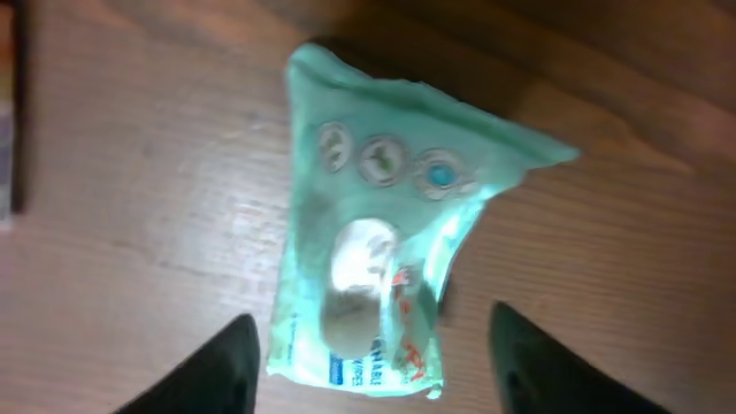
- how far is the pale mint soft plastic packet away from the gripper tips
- 5.2 centimetres
